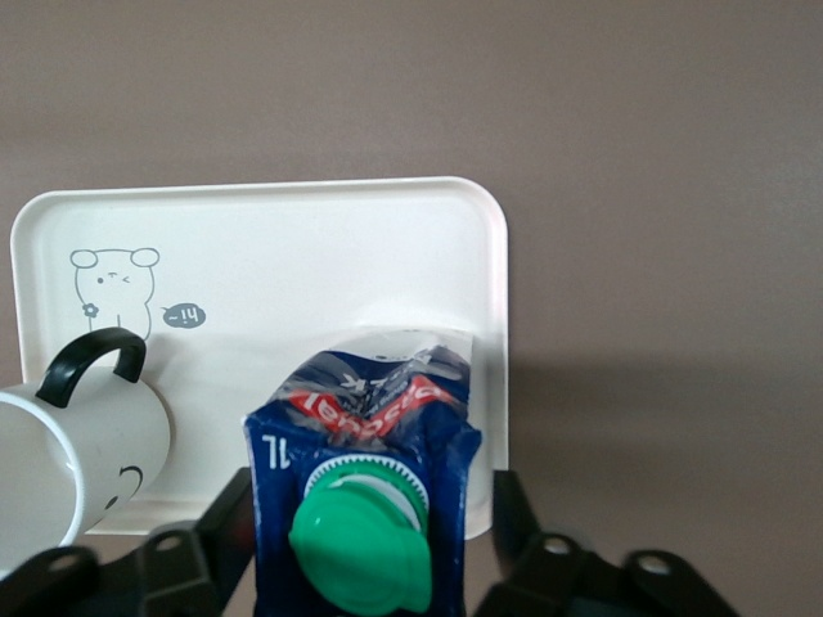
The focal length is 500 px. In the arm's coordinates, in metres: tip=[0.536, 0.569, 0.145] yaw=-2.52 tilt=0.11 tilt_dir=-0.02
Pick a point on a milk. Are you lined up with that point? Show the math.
Milk: at (365, 482)
Spot straight below the gripper: (381, 491)
Offset right in the picture ≈ 0.004 m
Offset up in the picture ≈ 0.022 m
Picture right, in the arm's axes = (cos(yaw), sin(yaw)) = (cos(-2.52), sin(-2.52)) = (-0.813, -0.582)
Picture up, in the arm's axes = (-sin(yaw), cos(yaw)) = (0.582, -0.813)
Move = offset right · picture right + offset up · picture up = 0.004 · (-0.813, -0.582) + 0.022 · (0.582, -0.813) = (0.010, -0.020) m
Goal = tip + move = (0.536, 0.569) + (0.010, -0.020) = (0.546, 0.549) m
Length of the move = √(0.010² + (-0.020)²) = 0.022 m
Lined up (within 0.02 m)? 0.022 ≥ 0.02, so no
